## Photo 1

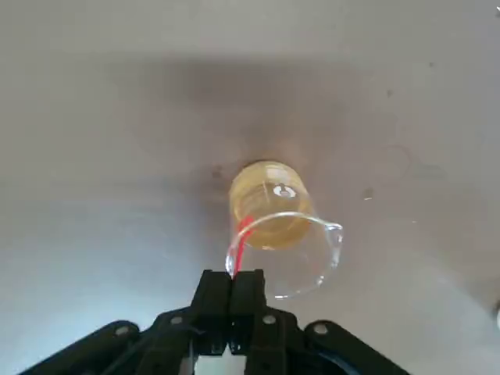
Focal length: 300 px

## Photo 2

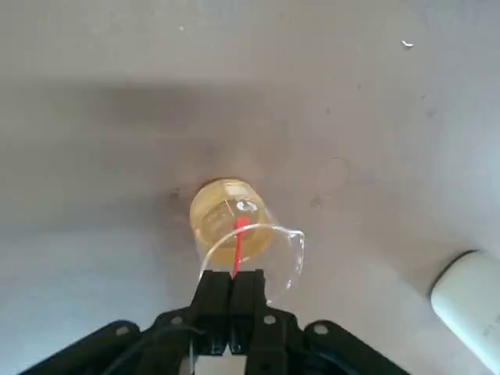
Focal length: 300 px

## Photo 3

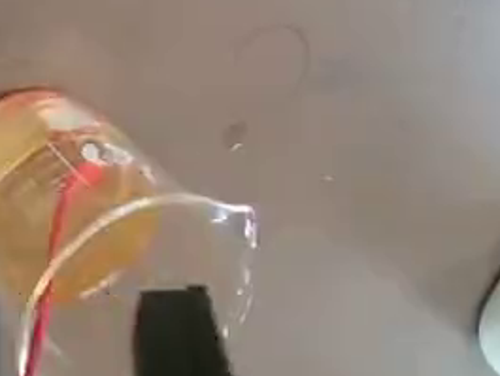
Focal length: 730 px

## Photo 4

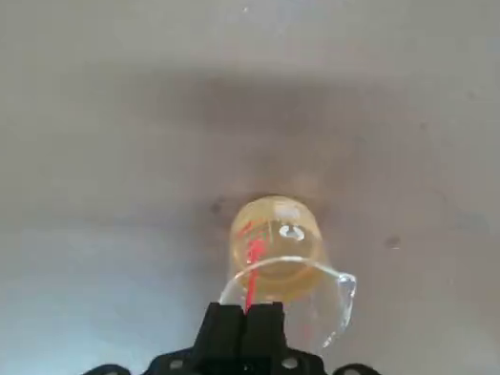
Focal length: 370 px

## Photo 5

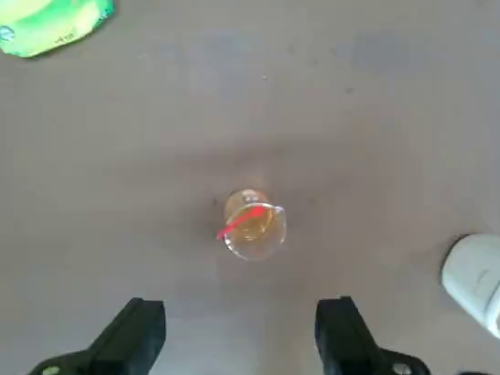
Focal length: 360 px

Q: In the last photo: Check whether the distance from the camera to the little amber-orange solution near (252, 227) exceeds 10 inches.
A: Yes
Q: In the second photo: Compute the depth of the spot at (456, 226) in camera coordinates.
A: 16 inches
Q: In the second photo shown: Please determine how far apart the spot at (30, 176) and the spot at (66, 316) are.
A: 6 inches
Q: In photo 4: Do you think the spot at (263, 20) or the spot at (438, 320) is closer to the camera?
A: The spot at (263, 20)
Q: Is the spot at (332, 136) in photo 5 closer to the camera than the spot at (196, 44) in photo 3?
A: No
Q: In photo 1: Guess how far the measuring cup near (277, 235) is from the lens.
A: 11 inches
